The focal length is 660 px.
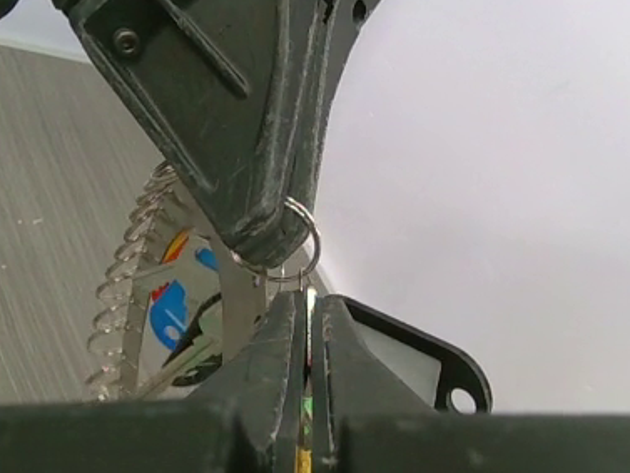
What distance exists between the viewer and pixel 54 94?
2.407 ft

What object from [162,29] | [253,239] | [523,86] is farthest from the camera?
[523,86]

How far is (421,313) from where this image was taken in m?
0.83

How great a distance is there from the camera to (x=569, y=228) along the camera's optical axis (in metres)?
0.71

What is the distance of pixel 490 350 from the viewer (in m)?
0.77

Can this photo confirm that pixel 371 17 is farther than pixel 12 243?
Yes

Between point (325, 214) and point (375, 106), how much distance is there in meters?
0.17

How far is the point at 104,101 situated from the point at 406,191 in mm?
387

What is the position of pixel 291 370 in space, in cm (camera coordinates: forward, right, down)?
(9.5, -0.3, 1.9)

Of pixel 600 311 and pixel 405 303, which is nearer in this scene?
pixel 600 311

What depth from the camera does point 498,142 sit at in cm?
76.0

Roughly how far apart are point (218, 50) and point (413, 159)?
2.250ft

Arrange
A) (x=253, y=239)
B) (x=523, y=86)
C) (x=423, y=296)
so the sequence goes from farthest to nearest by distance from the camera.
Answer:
(x=423, y=296) → (x=523, y=86) → (x=253, y=239)

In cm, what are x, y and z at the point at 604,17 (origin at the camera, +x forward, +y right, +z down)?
(68.5, 30.7, -23.3)

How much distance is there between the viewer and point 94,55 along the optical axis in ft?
0.55

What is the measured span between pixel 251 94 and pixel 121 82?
3.7 cm

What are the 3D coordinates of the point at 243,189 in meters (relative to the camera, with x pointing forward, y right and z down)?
(0.141, -0.015, -0.010)

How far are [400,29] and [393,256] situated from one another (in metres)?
0.29

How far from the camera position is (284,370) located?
0.10m

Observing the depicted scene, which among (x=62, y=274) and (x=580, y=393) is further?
(x=580, y=393)

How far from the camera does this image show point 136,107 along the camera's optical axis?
6.33 inches

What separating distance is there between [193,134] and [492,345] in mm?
677

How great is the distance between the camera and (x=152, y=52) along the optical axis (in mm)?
173
